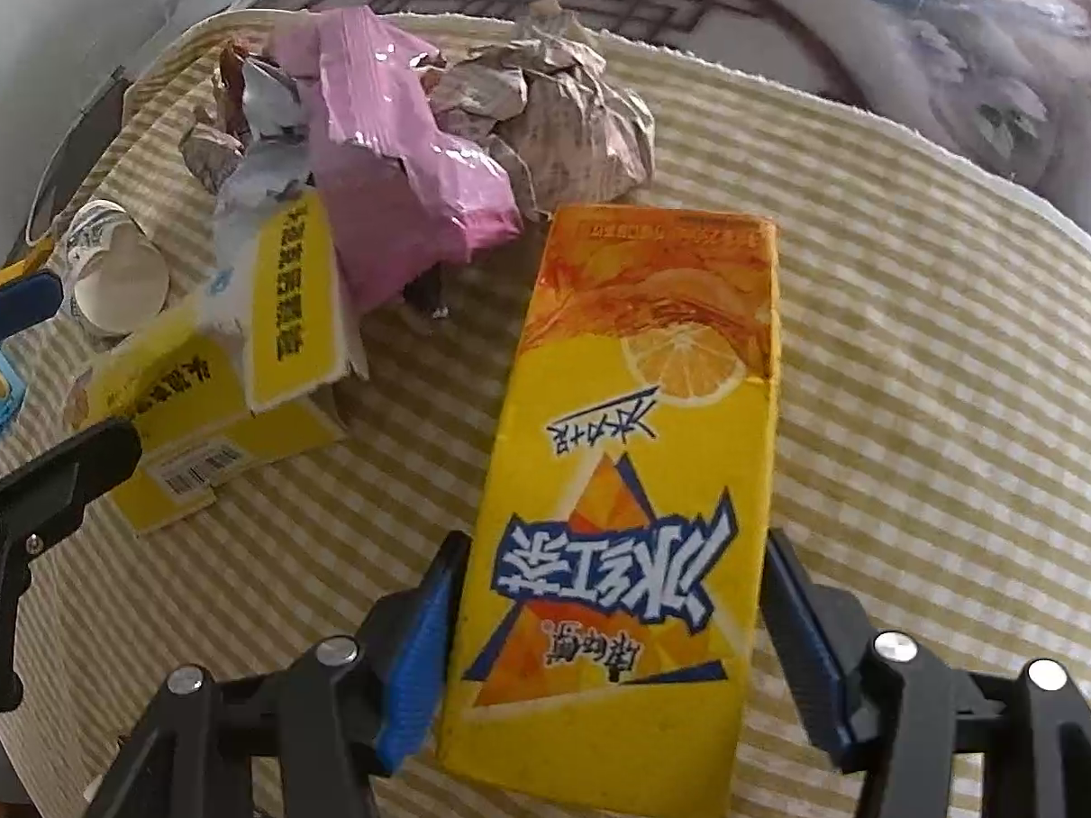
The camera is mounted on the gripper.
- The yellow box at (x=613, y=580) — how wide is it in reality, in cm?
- Somewhere near 5.3 cm.
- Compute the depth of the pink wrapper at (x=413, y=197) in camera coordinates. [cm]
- 10.7 cm.
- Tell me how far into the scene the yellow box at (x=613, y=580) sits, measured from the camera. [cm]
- It's about 9.4 cm away.
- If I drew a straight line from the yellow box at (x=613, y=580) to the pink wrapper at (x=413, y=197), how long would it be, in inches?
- Somewhere around 3.4 in.
